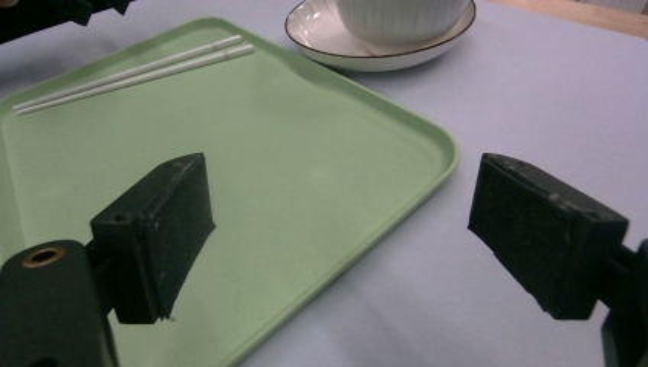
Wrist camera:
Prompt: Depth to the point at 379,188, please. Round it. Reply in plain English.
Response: The estimated depth of the point at 379,188 from the camera is 21 cm.

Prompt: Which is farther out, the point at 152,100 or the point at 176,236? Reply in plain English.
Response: Checking the point at 152,100 against the point at 176,236, the farther from the camera turns out to be the point at 152,100.

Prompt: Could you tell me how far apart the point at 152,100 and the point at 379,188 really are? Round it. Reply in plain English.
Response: The distance from the point at 152,100 to the point at 379,188 is 24 cm.

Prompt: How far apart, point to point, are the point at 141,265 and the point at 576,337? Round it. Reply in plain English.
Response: The distance of the point at 141,265 from the point at 576,337 is about 18 cm.

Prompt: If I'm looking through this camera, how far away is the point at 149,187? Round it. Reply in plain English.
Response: The z-distance from the camera to the point at 149,187 is 8 cm.

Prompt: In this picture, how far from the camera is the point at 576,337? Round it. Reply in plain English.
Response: By my estimate, the point at 576,337 is 15 cm from the camera.

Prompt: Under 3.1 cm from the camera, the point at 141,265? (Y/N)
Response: N.

